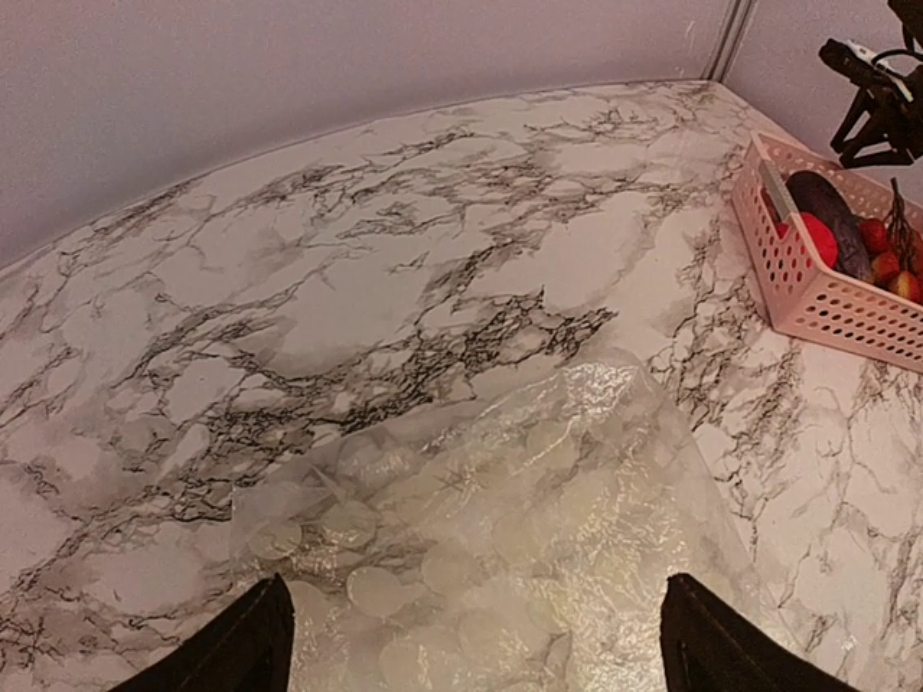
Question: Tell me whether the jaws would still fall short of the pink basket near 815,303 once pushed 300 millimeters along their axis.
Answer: no

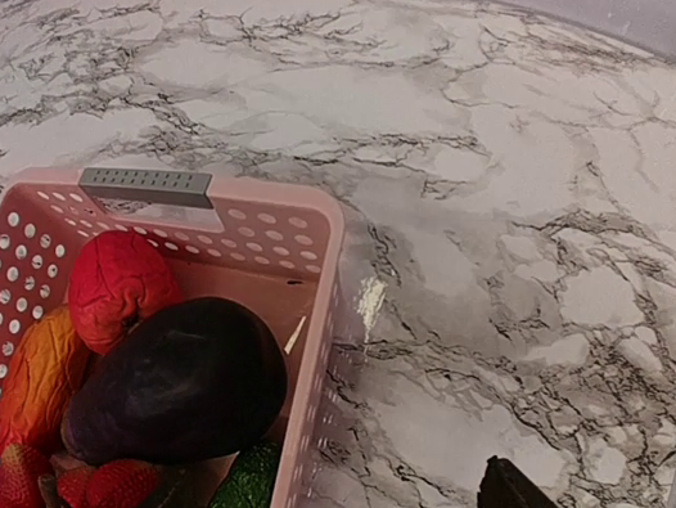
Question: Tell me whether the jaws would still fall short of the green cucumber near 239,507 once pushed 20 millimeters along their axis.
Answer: yes

